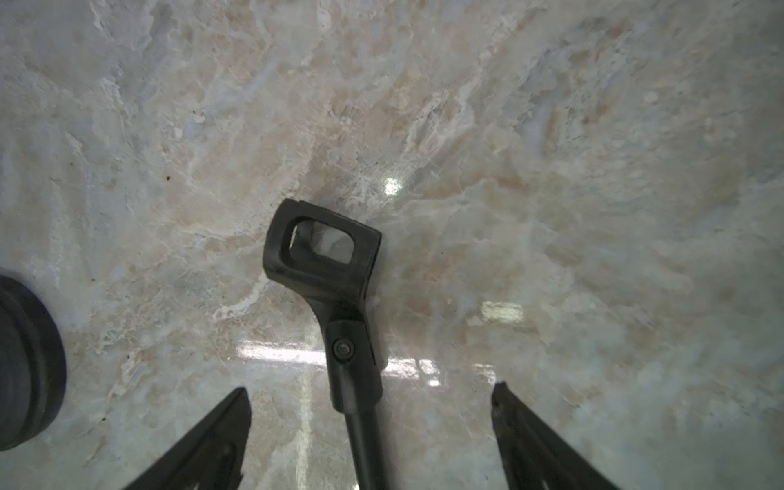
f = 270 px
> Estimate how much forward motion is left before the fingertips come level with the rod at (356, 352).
31 mm
